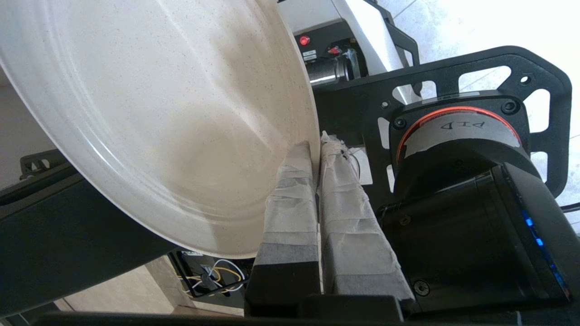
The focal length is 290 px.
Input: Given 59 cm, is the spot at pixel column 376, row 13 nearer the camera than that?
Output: nope
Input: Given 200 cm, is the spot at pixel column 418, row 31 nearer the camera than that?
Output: yep
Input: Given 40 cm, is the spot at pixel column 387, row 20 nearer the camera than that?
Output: nope
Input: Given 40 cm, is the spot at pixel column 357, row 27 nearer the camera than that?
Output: nope
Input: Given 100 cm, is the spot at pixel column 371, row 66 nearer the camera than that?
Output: yep
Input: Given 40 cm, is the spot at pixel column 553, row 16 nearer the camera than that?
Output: nope
